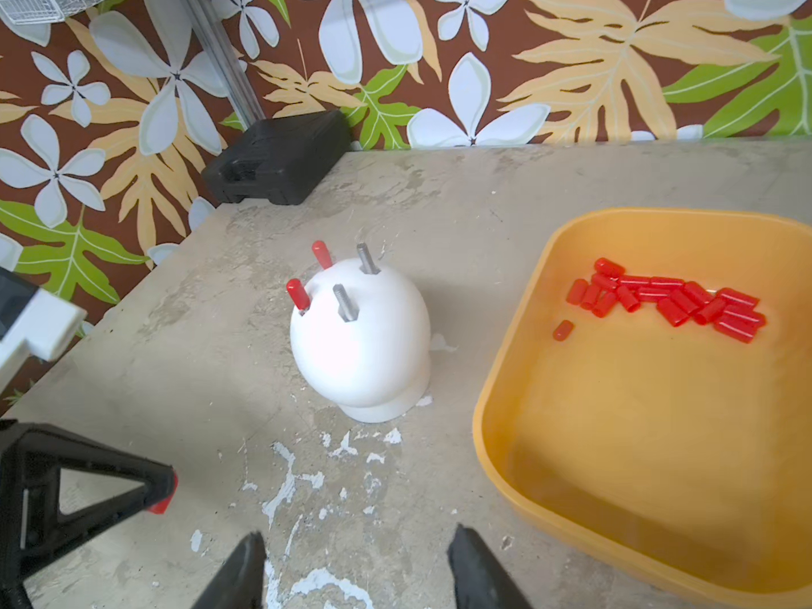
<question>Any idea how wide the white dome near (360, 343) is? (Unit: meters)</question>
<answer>About 0.108 meters, judging by the image.</answer>
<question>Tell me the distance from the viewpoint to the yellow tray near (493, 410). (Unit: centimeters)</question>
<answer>About 25.7 centimeters from the camera.</answer>
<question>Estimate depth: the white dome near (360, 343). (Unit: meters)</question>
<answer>I'd estimate 0.273 meters.</answer>
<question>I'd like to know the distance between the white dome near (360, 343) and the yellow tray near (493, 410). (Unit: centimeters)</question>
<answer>Best guess: 9.9 centimeters.</answer>
